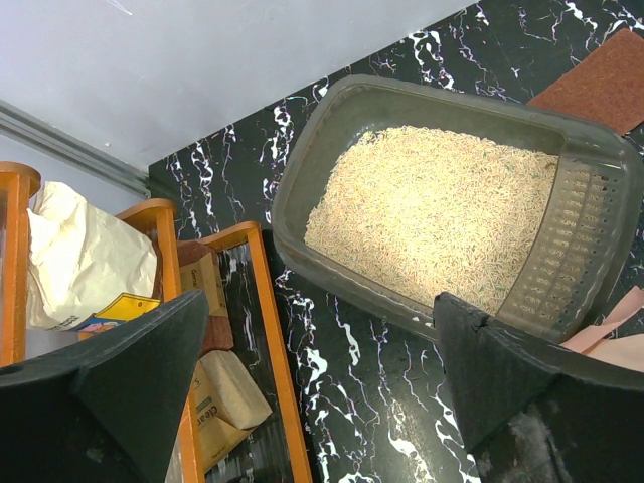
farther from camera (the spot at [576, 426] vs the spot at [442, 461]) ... The spot at [442, 461].
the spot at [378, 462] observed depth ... 0.449 metres.
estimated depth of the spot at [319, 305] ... 0.523 metres.
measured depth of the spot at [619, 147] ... 0.355 metres.
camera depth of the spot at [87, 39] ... 0.462 metres.
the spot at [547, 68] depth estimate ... 0.487 metres.
